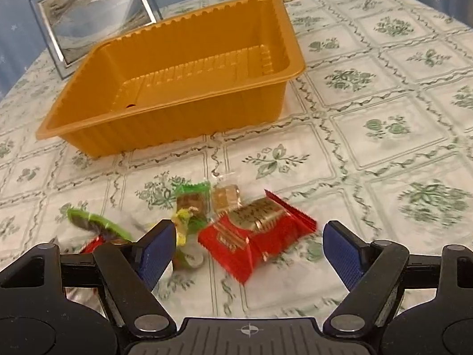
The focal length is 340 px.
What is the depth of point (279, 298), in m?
0.187
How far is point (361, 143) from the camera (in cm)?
26.5
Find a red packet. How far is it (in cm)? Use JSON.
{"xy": [253, 233], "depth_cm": 19.2}
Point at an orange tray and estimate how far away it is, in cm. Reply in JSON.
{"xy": [216, 67], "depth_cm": 42.1}
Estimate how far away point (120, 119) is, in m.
0.289
